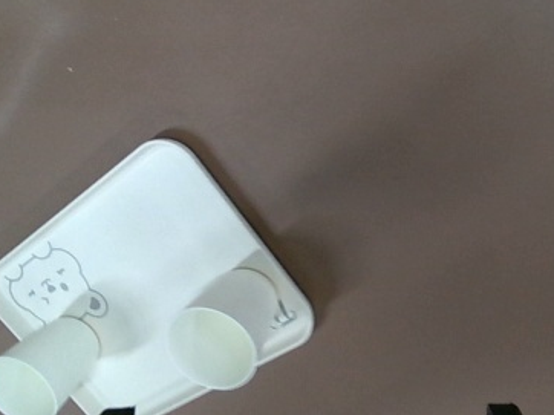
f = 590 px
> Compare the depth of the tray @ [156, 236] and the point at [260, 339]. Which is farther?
tray @ [156, 236]
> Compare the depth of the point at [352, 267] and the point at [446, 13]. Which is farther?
point at [352, 267]
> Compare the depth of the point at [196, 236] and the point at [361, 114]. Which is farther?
point at [196, 236]
